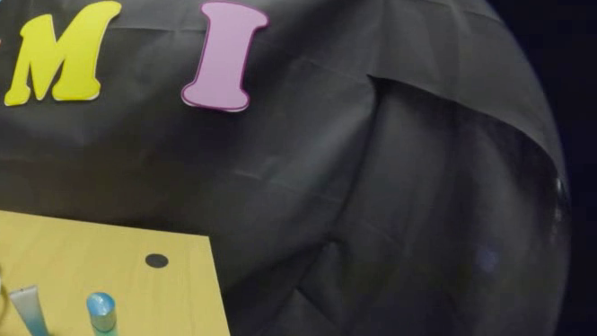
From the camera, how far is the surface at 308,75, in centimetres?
It's 78 centimetres away.
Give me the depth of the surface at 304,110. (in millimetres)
Roughly 806 millimetres from the viewpoint.
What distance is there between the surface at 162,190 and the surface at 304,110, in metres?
Roughly 0.45 metres.
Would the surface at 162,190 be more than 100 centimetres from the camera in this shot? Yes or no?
No
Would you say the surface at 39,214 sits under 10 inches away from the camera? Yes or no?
No
